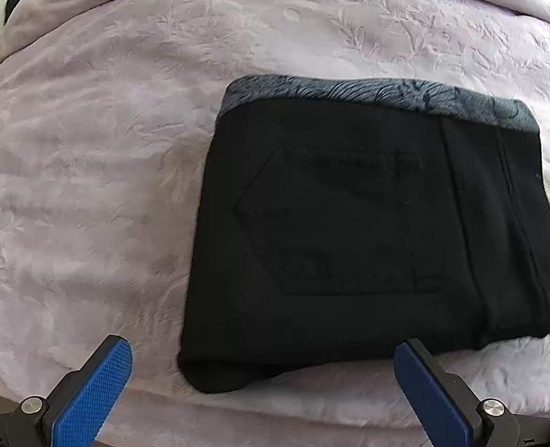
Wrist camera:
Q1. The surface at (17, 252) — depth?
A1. Roughly 9.5 inches

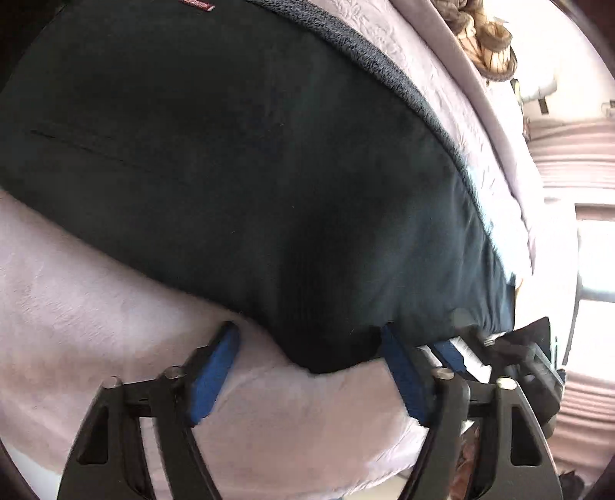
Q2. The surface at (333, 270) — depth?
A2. Roughly 4.5 inches

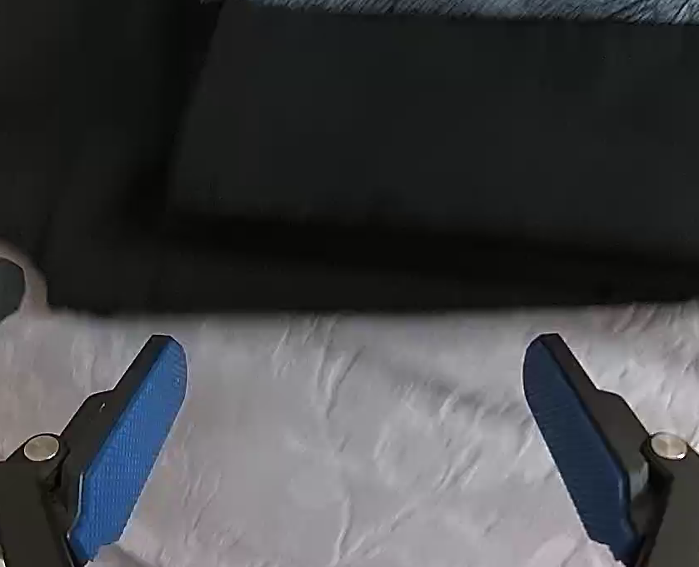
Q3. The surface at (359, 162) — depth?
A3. Roughly 6.6 inches

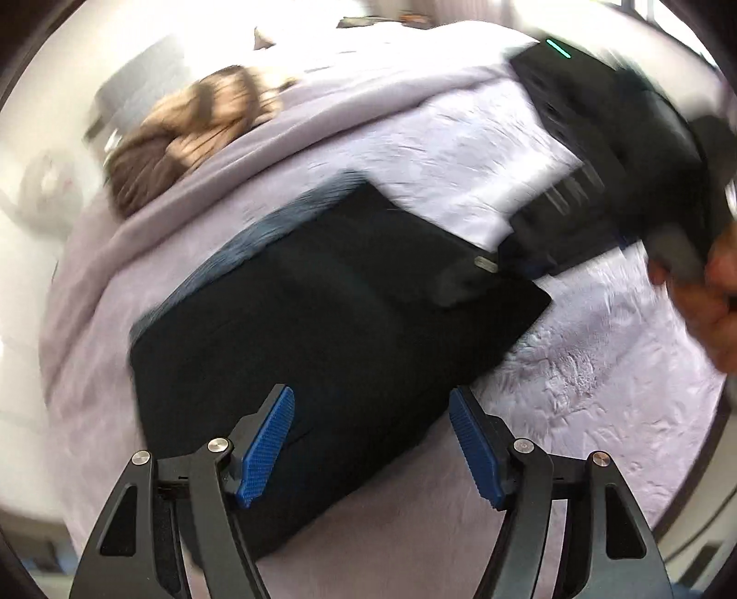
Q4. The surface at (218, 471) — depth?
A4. Roughly 2.4 inches

